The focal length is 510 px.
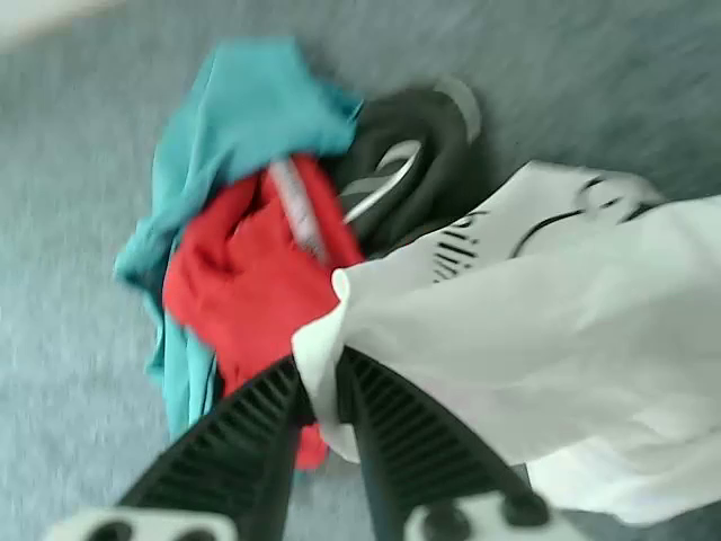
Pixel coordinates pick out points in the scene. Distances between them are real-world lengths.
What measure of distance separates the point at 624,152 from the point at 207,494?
276mm

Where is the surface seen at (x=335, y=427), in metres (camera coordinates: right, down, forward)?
(-0.003, 0.040, 0.127)

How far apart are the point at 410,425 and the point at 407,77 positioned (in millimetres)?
266

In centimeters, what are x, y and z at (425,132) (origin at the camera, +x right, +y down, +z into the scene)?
(4.2, -7.4, 28.0)

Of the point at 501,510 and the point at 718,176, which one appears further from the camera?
the point at 718,176

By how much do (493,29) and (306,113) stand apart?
0.122 m

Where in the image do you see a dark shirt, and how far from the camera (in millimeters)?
(410, 170), 272 millimeters

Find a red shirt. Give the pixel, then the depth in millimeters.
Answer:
[243, 260], 270 millimeters

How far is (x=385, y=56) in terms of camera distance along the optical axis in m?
0.327

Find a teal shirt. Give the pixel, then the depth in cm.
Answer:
(237, 125), 29.3 cm

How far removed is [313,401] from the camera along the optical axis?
4.75 inches

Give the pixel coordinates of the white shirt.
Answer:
[541, 337]

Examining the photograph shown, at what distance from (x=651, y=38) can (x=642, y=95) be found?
31mm

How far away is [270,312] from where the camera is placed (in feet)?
0.829

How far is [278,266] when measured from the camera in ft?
0.834

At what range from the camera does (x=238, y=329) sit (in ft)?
0.839

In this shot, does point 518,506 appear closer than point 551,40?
Yes

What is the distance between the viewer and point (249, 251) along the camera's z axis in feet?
0.886

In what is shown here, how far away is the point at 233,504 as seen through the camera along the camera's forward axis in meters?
0.082

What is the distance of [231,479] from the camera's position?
8.7cm

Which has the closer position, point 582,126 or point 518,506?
point 518,506
